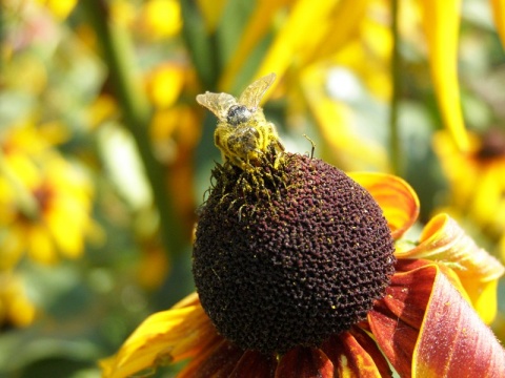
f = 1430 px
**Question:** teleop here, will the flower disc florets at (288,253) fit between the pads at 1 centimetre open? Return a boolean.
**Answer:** False

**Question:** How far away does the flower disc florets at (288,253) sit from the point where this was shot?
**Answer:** 16.5 centimetres

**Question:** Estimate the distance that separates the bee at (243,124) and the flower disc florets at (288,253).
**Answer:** 1.6 centimetres

